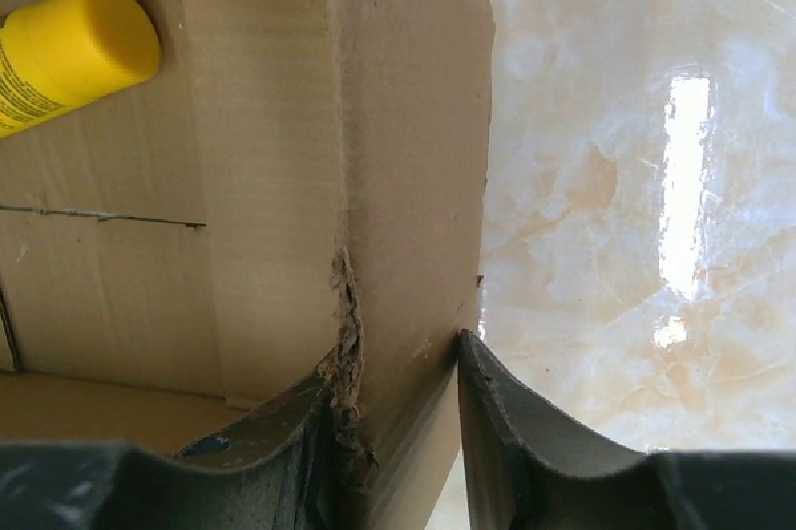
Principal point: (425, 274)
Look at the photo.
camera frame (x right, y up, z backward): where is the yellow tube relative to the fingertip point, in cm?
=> [-9.7, 8.6, 0.1]
